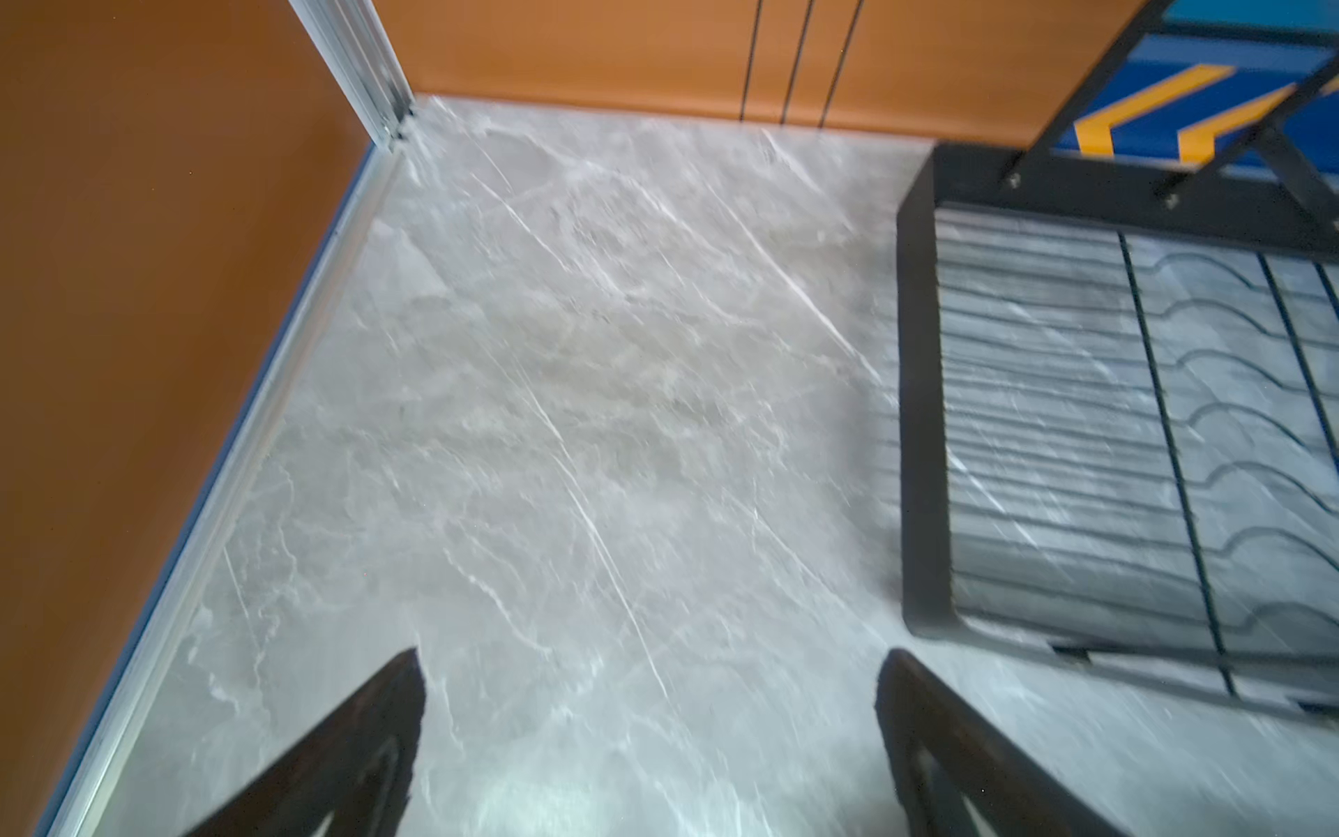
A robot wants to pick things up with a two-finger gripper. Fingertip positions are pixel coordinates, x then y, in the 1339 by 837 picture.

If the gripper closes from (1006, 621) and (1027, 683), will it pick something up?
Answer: Yes

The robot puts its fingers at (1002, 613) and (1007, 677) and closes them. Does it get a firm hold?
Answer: Yes

